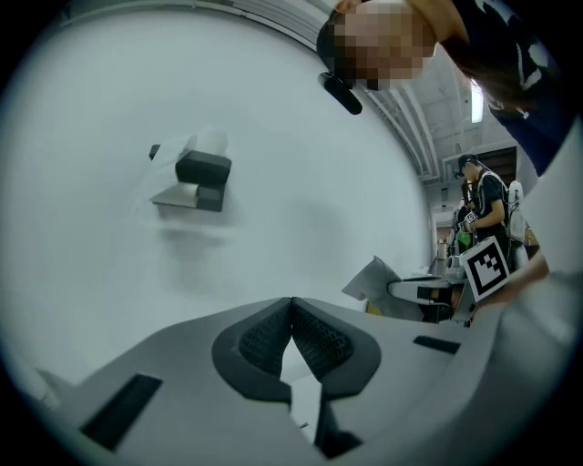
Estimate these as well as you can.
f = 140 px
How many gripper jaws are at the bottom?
There are two gripper jaws.

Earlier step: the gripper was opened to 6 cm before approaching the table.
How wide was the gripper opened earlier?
6 cm

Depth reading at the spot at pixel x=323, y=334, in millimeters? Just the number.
69

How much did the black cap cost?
Can't tell from the photo.

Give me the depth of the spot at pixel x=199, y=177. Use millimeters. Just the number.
269

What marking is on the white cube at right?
A black-and-white square marker

